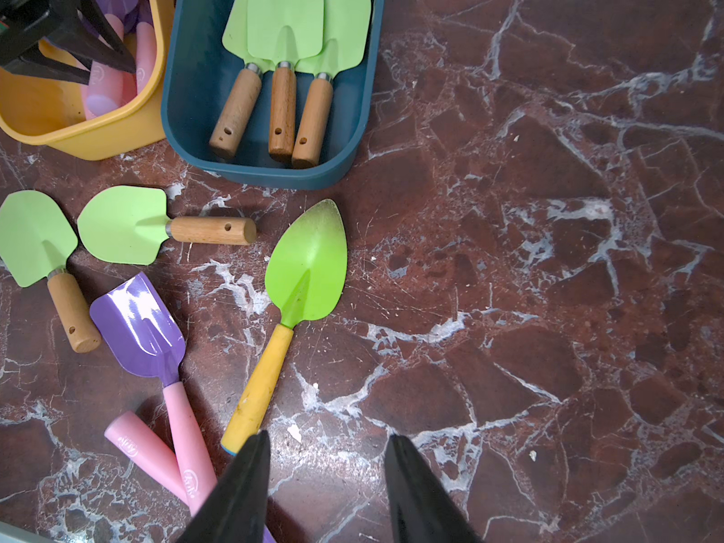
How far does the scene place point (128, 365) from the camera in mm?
262

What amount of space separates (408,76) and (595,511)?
378mm

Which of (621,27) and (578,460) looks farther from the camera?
(621,27)

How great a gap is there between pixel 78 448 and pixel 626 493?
48.6 cm

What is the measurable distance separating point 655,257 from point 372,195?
0.238 metres

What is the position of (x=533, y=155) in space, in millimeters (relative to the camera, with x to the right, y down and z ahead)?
(149, -95, 291)

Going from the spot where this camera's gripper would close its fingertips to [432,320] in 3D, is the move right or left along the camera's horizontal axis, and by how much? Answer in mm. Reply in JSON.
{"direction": "right", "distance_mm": 71}

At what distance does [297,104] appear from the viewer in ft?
0.942

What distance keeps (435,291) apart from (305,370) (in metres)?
0.135

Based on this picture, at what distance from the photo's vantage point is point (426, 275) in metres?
0.282

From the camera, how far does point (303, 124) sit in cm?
25.9

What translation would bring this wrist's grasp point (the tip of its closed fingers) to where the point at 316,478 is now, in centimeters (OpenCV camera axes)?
(-3.1, 12.0, 17.3)

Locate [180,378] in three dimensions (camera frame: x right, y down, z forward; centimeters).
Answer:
(-17.5, 9.6, 27.4)

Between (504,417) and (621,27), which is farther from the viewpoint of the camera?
(621,27)

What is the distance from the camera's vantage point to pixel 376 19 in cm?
22.9

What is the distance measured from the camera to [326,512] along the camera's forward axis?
26.4 cm

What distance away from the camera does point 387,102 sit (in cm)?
29.5

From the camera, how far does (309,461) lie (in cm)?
26.8

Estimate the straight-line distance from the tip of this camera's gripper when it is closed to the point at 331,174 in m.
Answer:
0.194

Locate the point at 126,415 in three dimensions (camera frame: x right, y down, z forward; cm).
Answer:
(-21.1, 11.9, 24.7)

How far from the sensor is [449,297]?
28.1 centimetres

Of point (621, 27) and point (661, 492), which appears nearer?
point (661, 492)

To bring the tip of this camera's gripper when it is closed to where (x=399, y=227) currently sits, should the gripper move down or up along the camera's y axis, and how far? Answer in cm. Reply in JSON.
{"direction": "up", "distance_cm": 8.8}

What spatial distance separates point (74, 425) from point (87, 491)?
60 millimetres

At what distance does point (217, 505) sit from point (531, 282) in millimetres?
283
